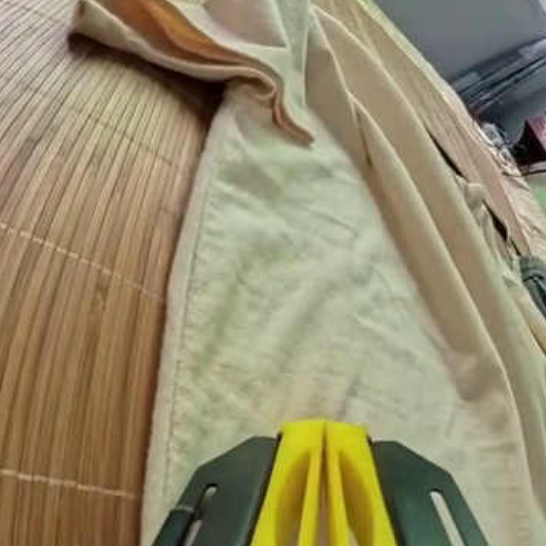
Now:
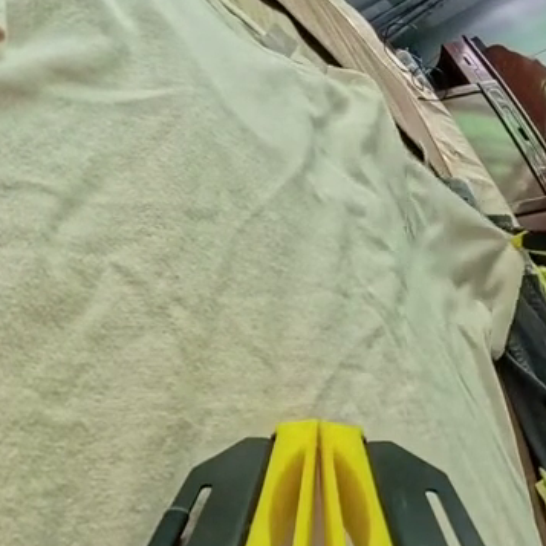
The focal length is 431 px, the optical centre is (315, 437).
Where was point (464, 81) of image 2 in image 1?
[545, 157]
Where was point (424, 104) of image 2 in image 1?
[507, 179]
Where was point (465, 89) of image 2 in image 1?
out of view
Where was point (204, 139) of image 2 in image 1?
[357, 223]
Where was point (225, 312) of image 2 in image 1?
[377, 359]
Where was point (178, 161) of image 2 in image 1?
[344, 240]
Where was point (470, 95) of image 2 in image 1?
out of view
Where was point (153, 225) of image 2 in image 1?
[334, 289]
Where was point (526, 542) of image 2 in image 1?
out of view
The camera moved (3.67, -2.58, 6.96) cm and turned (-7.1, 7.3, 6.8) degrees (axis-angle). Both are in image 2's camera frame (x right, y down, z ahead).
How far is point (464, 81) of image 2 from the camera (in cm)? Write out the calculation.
In image 1: (545, 157)
Lens distortion: too large to triangulate
Estimated depth: about 161.3 cm
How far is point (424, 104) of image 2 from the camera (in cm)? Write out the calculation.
In image 1: (507, 179)
Lens distortion: too large to triangulate
Estimated depth: about 139.2 cm
